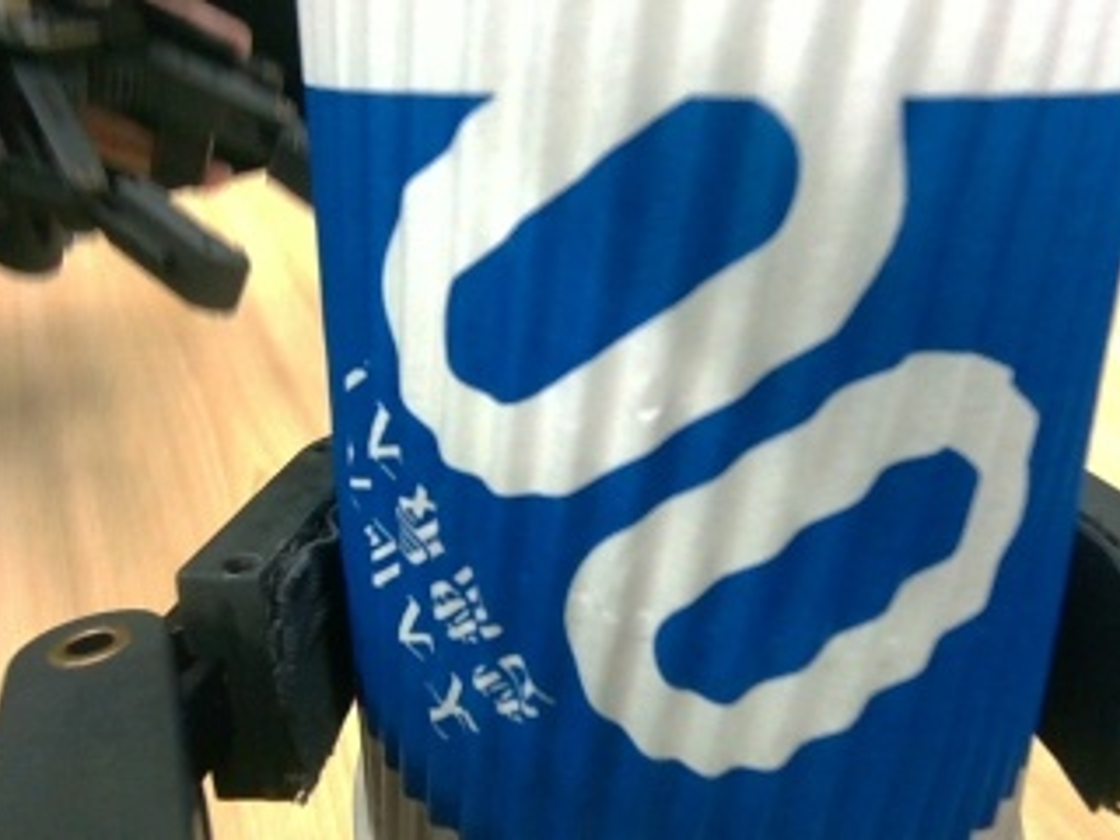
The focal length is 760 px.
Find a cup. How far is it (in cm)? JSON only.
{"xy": [722, 435], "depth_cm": 4.9}
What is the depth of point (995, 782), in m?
0.065
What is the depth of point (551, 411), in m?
0.050
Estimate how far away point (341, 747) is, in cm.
23.6
